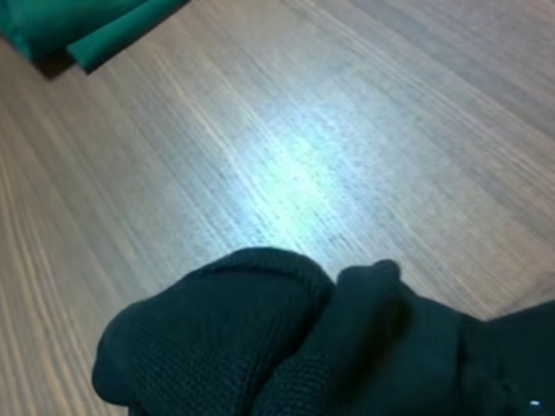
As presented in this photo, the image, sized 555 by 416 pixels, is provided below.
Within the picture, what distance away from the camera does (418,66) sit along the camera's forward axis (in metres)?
0.30

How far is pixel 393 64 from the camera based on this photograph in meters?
0.31

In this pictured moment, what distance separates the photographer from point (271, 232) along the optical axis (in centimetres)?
27.9

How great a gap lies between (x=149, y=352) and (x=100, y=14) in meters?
0.34

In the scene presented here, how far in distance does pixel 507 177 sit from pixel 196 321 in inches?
8.78

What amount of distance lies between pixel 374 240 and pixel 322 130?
0.07 metres

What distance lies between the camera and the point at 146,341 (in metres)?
0.08

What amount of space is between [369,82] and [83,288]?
0.682 feet

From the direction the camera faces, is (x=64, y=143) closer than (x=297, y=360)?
No

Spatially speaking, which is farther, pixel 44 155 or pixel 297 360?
pixel 44 155

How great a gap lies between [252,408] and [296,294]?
2.3 centimetres

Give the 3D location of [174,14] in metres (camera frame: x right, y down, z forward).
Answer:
(-0.076, -0.140, 0.368)

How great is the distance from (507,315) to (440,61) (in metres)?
0.15

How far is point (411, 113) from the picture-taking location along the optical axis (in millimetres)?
292

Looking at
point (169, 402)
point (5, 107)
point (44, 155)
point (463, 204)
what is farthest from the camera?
point (5, 107)

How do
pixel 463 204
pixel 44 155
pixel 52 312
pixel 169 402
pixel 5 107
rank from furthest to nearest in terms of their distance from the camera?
pixel 5 107 > pixel 44 155 > pixel 52 312 > pixel 463 204 > pixel 169 402

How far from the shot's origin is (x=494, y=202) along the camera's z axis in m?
0.26

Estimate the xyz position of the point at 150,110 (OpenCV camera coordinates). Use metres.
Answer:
(-0.085, -0.065, 0.335)

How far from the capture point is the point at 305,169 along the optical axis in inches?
11.47

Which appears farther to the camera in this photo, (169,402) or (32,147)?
(32,147)

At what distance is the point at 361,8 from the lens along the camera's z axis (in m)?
0.33

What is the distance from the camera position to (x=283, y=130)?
30.5cm

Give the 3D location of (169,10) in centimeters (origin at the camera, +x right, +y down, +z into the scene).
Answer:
(-7.9, -14.3, 36.6)
